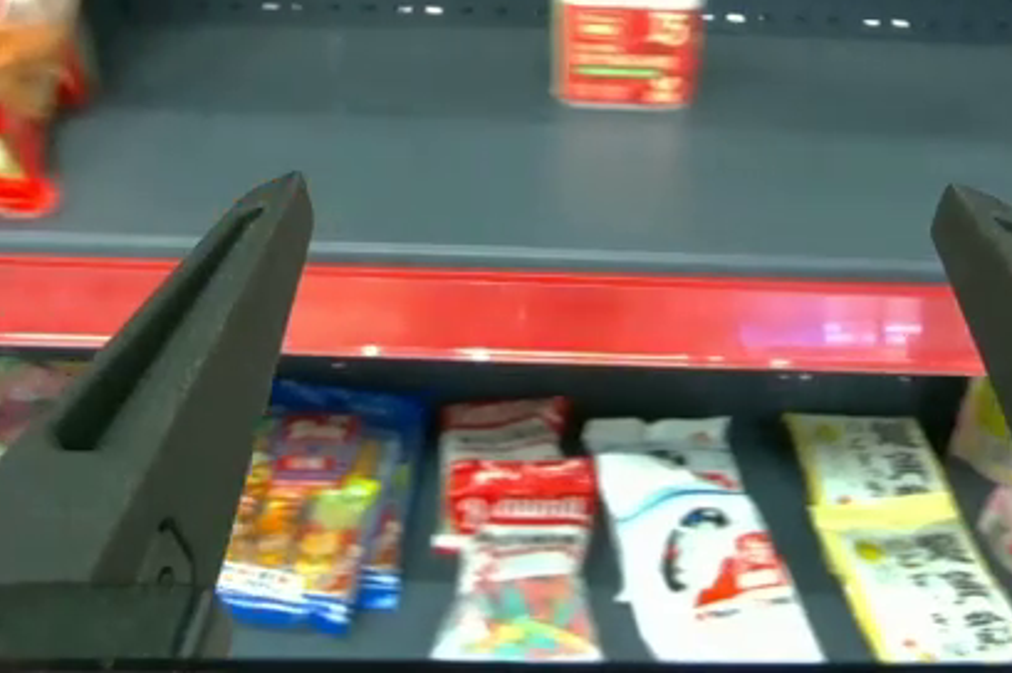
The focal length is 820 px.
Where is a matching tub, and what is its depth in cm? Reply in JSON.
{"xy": [627, 23], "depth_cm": 46.5}
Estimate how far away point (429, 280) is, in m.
0.359
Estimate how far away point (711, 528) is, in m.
0.650
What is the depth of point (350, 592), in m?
0.632
